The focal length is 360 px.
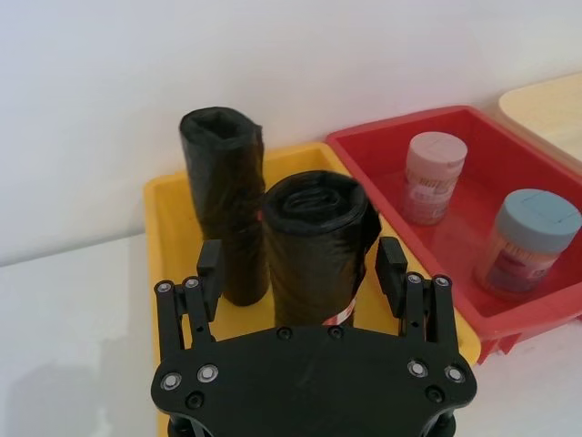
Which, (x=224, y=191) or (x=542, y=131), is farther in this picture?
(x=542, y=131)

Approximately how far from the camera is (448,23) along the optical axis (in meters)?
0.35

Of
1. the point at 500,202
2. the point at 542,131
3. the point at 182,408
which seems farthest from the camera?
the point at 542,131

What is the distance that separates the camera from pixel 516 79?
432 mm

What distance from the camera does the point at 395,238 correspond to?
0.559 feet

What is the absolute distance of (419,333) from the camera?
13.3 cm

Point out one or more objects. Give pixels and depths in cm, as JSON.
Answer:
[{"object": "garbage bag", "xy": [318, 247], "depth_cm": 15.1}]

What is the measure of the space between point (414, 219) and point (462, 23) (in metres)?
0.20

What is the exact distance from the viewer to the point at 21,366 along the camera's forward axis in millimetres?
278

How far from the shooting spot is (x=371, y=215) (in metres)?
0.17

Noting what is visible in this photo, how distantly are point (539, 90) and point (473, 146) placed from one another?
0.386 ft

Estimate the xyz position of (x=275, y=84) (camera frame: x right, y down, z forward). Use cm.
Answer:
(-1.4, -12.1, 31.9)

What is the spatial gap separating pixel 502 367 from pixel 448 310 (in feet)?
0.58

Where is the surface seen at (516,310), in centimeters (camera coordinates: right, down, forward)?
(14.2, 5.7, 22.1)

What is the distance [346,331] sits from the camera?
11.9 centimetres

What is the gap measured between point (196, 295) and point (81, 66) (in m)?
0.22

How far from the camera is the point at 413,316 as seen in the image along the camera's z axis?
0.457 ft

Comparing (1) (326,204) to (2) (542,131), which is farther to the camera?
(2) (542,131)
